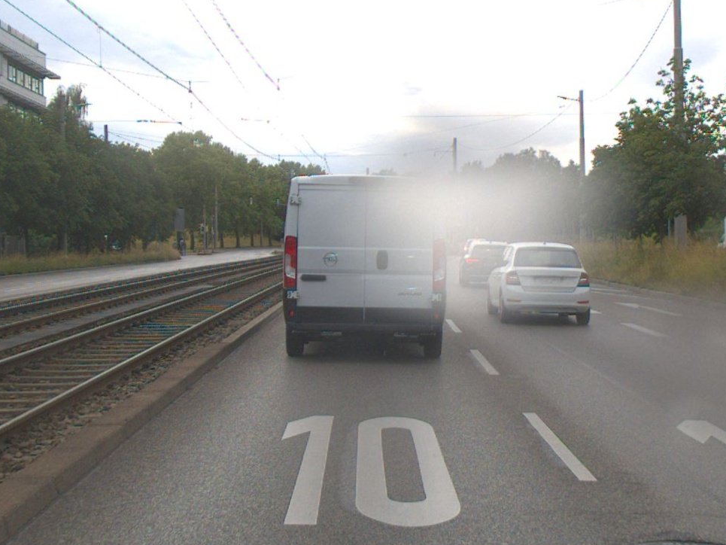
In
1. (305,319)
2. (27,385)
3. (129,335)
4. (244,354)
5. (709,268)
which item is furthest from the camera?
(709,268)

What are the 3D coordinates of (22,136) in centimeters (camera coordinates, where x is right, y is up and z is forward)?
(-2076, 790, 7425)

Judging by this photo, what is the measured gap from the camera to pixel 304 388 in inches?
483

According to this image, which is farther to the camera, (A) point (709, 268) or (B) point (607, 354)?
(A) point (709, 268)

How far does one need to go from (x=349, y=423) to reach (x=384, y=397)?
1.61 m

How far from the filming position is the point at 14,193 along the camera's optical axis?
2819 inches

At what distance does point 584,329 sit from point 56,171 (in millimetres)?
63769

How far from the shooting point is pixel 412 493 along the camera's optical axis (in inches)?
289

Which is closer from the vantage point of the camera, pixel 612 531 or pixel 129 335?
pixel 612 531

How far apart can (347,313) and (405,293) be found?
70 centimetres

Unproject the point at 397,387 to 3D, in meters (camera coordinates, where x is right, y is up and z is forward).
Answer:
(0.35, -1.11, 12.42)

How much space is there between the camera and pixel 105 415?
386 inches

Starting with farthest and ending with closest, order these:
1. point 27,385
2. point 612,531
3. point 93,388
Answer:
point 27,385 → point 93,388 → point 612,531

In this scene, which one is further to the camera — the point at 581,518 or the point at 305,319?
the point at 305,319

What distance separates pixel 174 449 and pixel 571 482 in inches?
111

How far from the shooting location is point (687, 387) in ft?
42.5

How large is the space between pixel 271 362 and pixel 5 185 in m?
61.3

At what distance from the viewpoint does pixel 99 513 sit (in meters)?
6.71

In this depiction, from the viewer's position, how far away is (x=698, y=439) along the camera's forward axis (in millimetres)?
9419

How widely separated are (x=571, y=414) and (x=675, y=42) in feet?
127

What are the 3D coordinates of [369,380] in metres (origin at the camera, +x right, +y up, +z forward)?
(0.07, -1.08, 12.84)

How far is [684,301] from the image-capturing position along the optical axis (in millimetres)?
30295

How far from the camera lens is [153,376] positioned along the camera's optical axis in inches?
504
